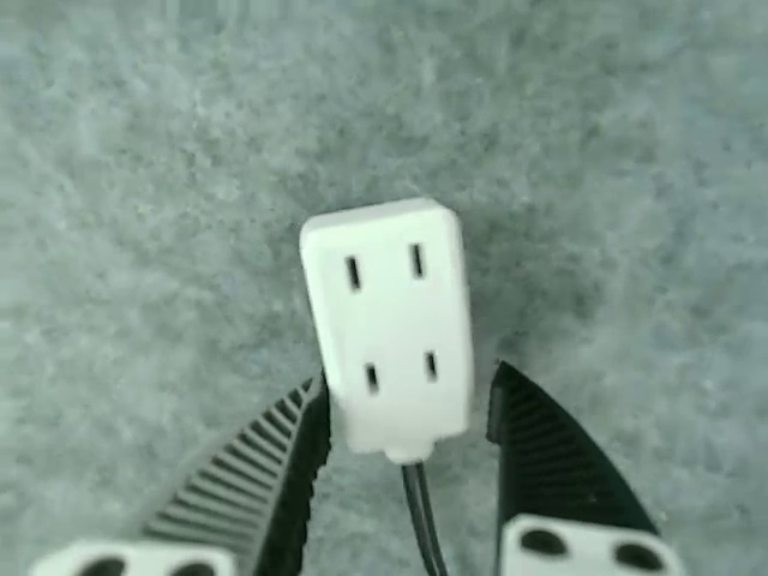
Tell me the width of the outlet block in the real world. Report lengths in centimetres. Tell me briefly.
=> 3 cm or so.
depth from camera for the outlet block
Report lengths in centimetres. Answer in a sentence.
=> Its depth is about 10 cm.
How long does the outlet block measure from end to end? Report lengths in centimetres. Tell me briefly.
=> Looks like 5 cm.
